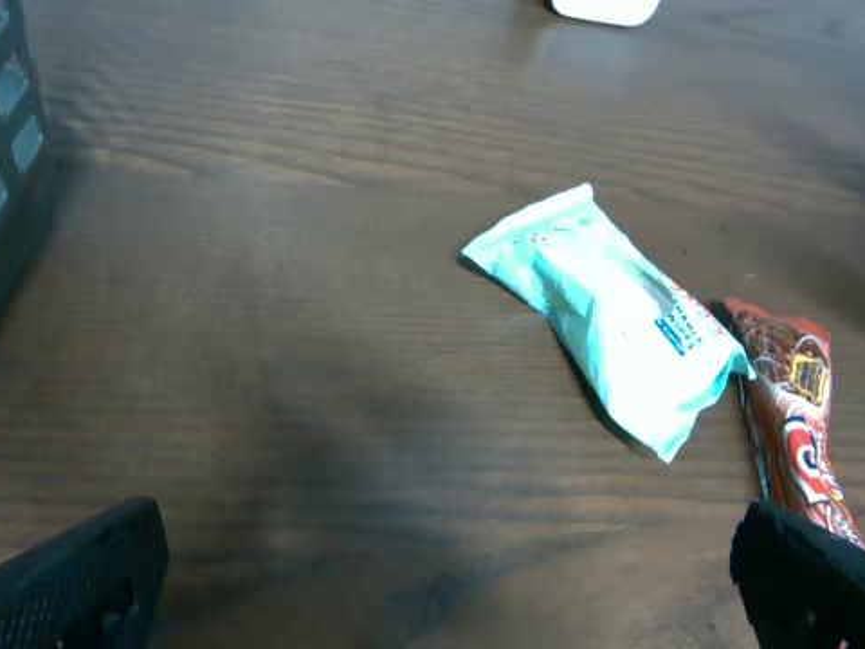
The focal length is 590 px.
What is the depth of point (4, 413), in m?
0.196
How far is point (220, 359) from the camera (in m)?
0.224
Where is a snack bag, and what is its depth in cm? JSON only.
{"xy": [788, 341], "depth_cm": 25.4}
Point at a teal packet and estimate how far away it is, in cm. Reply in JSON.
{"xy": [660, 354], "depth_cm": 22.9}
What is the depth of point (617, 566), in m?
0.209
